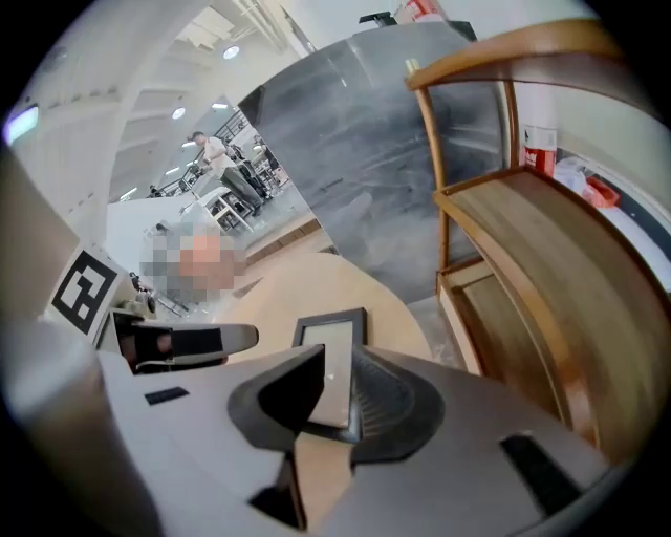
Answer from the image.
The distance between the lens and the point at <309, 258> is 37.6cm.
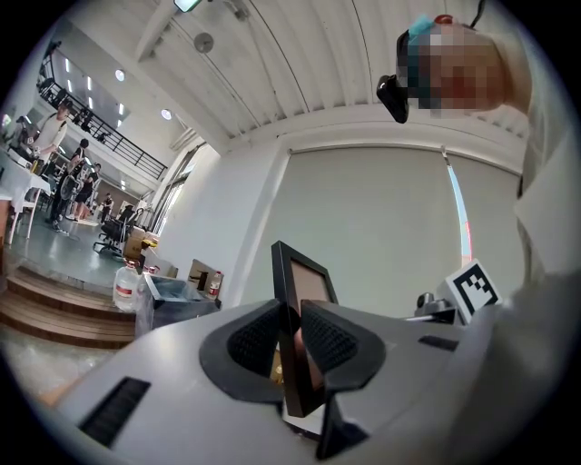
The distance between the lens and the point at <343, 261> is 94.3cm.
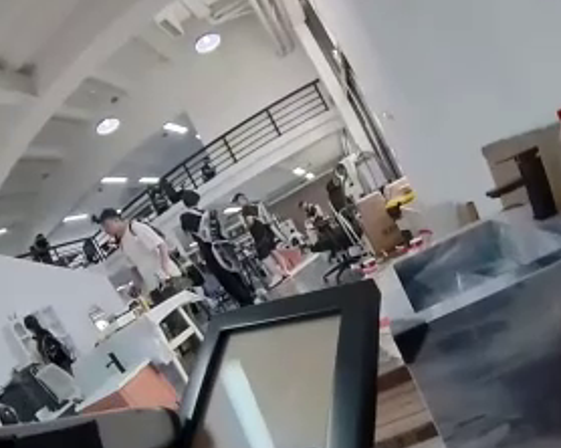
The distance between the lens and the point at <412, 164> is 228.2cm.
